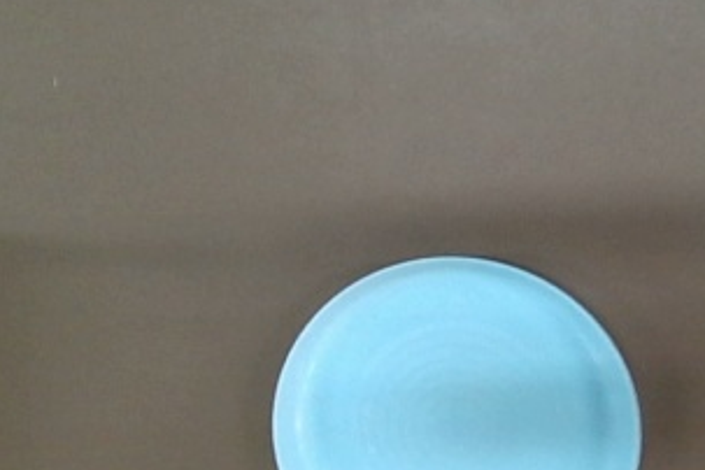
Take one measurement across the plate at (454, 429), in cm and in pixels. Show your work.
Physical size ≈ 18.8 cm
Edge pixels: (273, 430), (641, 430)
Apparent size = 641 − 273 = 368 px
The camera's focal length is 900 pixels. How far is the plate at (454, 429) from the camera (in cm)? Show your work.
Depth = focal length × physical size / apparent size = 900 × 18.8 / 368 = 46.0 cm
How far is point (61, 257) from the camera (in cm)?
46.1
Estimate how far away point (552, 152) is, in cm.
43.2
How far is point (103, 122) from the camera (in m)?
0.442
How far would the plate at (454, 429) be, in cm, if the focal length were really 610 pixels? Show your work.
Depth = focal length × physical size / apparent size = 610 × 18.8 / 368 = 31.2 cm
